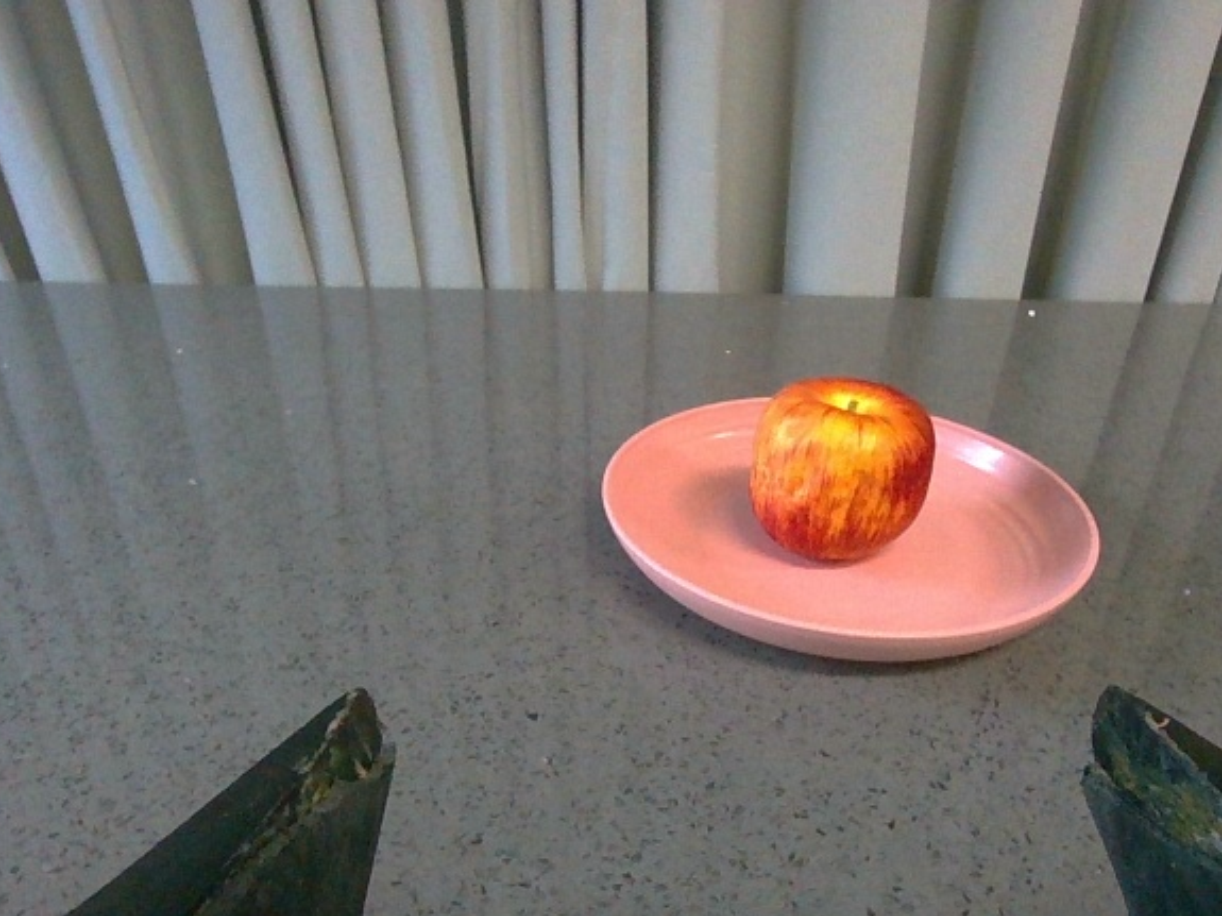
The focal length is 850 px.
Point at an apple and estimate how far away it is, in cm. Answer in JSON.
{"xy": [842, 466], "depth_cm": 30.3}
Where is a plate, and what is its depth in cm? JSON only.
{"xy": [997, 551], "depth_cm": 34.8}
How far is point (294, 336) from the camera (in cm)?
60.8
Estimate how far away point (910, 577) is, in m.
0.336
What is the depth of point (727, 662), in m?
0.293
